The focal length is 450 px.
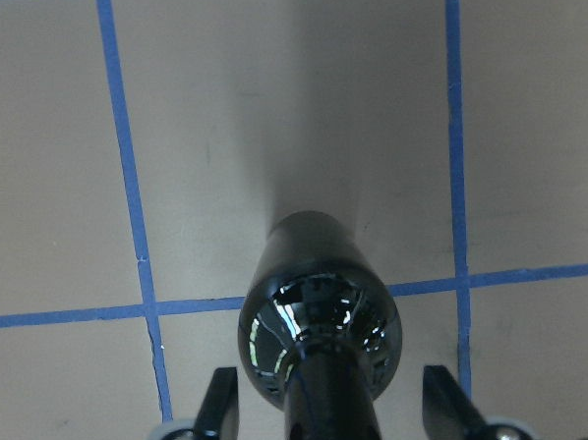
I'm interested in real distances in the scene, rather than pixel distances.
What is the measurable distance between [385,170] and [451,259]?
86 mm

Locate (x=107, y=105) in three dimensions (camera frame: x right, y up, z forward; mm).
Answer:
(-133, 82, 325)

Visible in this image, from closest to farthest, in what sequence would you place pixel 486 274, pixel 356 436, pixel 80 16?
1. pixel 356 436
2. pixel 80 16
3. pixel 486 274

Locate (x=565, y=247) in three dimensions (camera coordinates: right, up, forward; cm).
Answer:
(20.7, -2.1, 34.5)

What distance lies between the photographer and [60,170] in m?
0.333

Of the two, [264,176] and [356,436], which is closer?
[356,436]

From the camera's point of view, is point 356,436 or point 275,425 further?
point 275,425

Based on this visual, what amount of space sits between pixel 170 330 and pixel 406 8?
0.963 ft

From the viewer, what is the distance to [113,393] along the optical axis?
364mm

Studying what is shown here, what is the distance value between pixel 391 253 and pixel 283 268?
163 millimetres

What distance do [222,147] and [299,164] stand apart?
5.7 cm

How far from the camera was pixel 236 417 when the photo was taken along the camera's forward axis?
0.500 feet

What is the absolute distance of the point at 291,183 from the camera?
33.6 cm

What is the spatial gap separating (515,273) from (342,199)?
0.146 m

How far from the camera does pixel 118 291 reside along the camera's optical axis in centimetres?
34.9

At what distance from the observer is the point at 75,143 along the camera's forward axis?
330mm

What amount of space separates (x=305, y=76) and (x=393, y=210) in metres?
0.117

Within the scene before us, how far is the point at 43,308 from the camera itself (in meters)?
0.352

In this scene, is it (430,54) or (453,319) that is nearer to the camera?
(430,54)

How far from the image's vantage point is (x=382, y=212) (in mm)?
339

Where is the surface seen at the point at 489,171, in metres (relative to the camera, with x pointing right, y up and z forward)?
(0.144, 0.036, 0.334)

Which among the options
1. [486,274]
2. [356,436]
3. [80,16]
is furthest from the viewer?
[486,274]

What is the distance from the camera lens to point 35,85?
32.3cm
